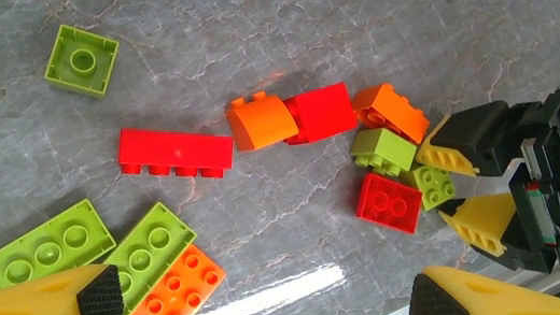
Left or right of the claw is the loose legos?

right

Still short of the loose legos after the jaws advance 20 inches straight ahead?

no

